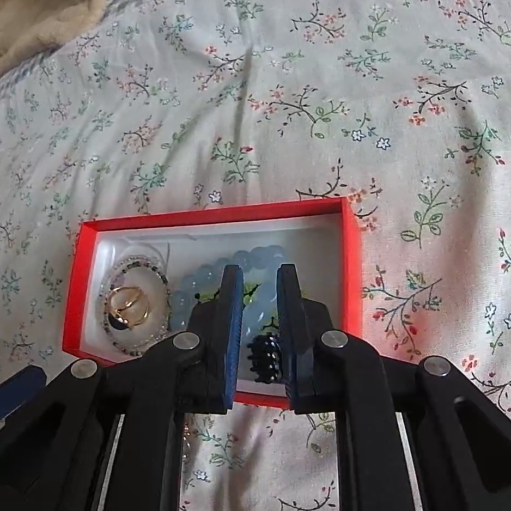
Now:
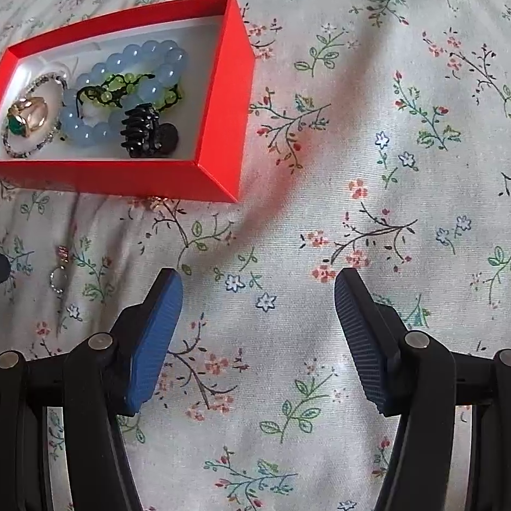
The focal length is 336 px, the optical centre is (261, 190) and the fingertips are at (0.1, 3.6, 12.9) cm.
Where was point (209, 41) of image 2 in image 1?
[325, 245]
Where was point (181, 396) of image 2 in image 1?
out of view
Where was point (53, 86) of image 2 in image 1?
[148, 275]
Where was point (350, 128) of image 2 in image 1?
[463, 307]
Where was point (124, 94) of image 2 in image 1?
[241, 305]
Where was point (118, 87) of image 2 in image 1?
[232, 296]
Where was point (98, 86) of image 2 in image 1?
[210, 295]
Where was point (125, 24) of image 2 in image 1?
[222, 218]
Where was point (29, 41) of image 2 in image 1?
[108, 220]
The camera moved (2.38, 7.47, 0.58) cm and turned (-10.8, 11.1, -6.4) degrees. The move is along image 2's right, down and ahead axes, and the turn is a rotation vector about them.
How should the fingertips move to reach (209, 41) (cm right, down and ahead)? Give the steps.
Same point in image 1: (325, 245)
Lens distortion: too large to triangulate
Depth ≈ 15.5 cm
Right of the camera ≈ -2.6 cm
Down from the camera ≈ -7.5 cm
From the fingertips = (right, down, depth) − fingertips = (-2.6, -7.5, 15.5) − (0.1, 3.6, 12.9) = (-2.7, -11.1, 2.6) cm
Between the fingers? no
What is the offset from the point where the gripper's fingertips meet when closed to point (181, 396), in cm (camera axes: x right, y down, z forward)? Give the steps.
Same point in image 1: out of view, so can't triangulate
Depth ≈ 14.0 cm
Right of the camera ≈ -3.9 cm
Down from the camera ≈ 10.1 cm
From the fingertips = (right, down, depth) − fingertips = (-3.9, 10.1, 14.0) − (0.1, 3.6, 12.9) = (-4.0, 6.5, 1.1) cm
Between the fingers? no
